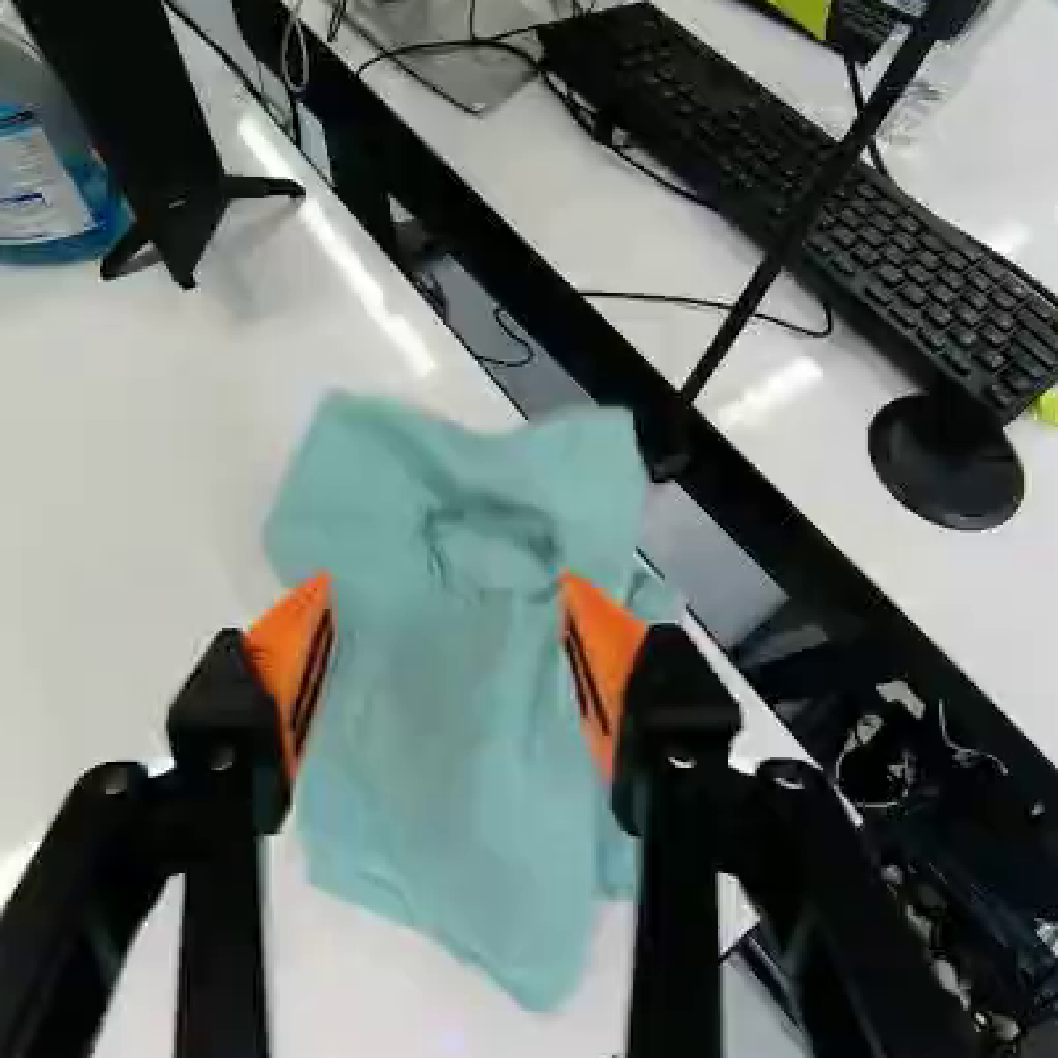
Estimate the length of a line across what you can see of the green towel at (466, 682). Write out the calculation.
Actual span ~ 24.6 cm
Edge pixels: (453, 949), (479, 433)
Span in pixels = sqrt((479 - 453)**2 + (949 - 433)**2) = 517 px
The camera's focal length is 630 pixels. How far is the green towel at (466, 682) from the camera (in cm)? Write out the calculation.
Depth = focal length * actual span / span in pixels = 630 * 24.6 / 517 = 30.0 cm
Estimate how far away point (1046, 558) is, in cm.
35.1
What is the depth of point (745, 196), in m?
0.43
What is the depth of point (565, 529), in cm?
33.0
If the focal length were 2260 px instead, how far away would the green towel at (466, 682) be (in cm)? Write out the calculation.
Depth = focal length * actual span / span in pixels = 2260 * 24.6 / 517 = 107.5 cm
